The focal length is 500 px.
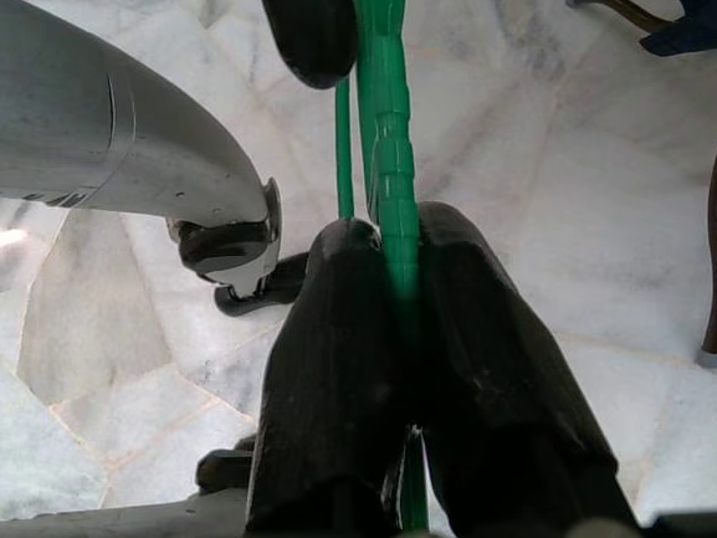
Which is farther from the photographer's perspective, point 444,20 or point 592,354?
point 444,20

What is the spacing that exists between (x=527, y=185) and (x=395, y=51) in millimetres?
737

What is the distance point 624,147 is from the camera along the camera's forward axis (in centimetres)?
77.4

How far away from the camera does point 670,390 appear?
2.160 ft

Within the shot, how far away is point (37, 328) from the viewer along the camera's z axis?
810mm

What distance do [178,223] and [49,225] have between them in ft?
1.953

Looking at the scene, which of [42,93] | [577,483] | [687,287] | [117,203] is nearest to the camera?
[577,483]

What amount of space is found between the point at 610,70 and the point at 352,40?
0.871 meters

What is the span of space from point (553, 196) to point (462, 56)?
0.294 meters

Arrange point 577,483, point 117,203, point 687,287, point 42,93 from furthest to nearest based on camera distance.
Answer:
point 687,287, point 117,203, point 42,93, point 577,483

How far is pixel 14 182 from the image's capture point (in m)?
0.236

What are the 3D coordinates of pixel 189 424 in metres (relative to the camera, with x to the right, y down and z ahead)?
(-0.248, 0.228, 0.736)

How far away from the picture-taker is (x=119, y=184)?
0.274m

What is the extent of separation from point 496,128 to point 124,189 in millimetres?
654

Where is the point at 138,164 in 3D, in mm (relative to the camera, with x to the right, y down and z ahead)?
(-119, -56, 270)

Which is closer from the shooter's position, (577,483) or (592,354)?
(577,483)

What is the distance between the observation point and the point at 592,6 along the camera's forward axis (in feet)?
2.752

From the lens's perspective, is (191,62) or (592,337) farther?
(191,62)

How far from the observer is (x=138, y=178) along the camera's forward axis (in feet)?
0.912

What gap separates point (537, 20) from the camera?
2.782 feet

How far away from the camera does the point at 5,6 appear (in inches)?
8.12

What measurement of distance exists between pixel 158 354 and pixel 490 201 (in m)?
0.558

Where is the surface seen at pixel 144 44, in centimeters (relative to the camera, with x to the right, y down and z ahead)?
(-37.7, -39.7, 87.8)
